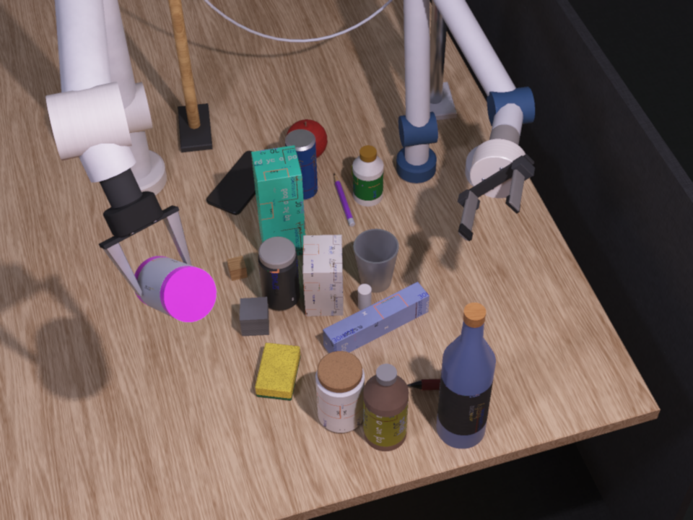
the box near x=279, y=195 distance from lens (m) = 1.9
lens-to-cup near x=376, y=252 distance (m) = 2.0
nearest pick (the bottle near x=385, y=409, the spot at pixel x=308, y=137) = bottle near x=385, y=409
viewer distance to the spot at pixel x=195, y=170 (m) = 2.1
